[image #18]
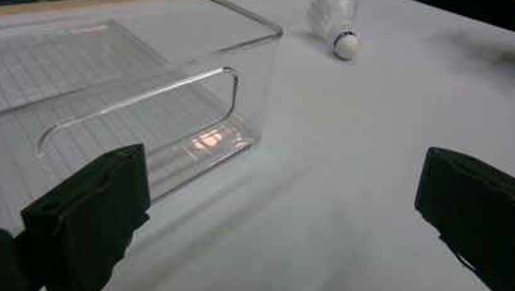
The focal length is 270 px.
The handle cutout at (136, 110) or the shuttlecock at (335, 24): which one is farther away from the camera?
shuttlecock
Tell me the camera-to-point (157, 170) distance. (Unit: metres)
0.160
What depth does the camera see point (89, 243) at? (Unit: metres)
0.061
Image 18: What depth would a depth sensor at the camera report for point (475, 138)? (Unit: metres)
0.228
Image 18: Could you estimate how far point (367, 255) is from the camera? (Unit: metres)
0.141
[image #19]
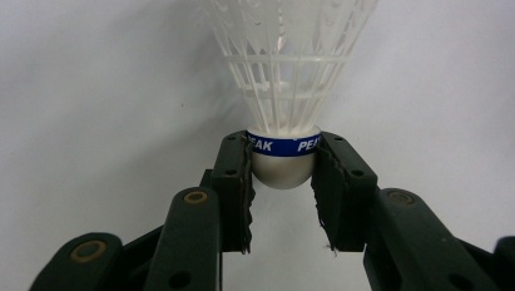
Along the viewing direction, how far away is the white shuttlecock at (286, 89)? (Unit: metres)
0.080
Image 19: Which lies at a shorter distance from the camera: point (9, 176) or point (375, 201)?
point (375, 201)
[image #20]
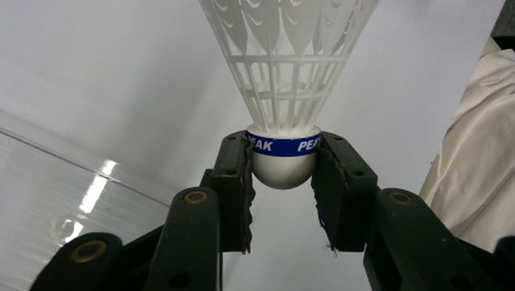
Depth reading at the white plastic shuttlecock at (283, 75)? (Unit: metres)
0.078
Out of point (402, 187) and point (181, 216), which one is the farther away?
point (402, 187)
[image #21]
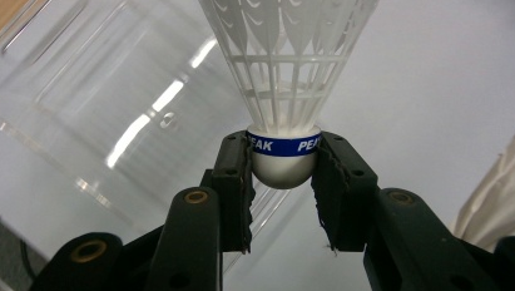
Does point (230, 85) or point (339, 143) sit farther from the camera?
point (230, 85)
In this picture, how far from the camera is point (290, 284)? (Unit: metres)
0.289
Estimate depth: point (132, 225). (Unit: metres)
0.279
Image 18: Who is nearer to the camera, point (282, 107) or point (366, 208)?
point (366, 208)
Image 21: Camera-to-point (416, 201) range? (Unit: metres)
0.070
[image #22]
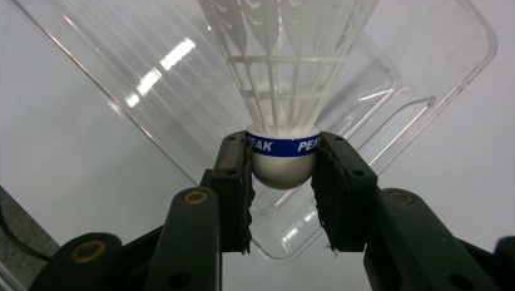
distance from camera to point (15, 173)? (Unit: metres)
0.181
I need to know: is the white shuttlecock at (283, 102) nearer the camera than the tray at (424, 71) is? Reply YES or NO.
YES
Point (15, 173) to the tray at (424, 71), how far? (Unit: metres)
0.306
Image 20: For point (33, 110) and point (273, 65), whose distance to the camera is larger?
point (33, 110)
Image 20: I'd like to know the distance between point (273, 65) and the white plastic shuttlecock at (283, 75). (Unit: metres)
0.005
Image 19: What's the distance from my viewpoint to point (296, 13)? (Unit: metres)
0.067
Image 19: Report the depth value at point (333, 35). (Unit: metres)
0.072
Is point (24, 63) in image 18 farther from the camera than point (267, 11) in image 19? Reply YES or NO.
YES
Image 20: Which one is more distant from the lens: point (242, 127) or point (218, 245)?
point (242, 127)
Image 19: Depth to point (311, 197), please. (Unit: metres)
0.137
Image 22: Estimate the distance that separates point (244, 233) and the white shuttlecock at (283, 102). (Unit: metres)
0.042
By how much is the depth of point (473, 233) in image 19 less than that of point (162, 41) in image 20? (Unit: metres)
0.109
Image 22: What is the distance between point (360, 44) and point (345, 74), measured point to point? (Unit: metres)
0.026
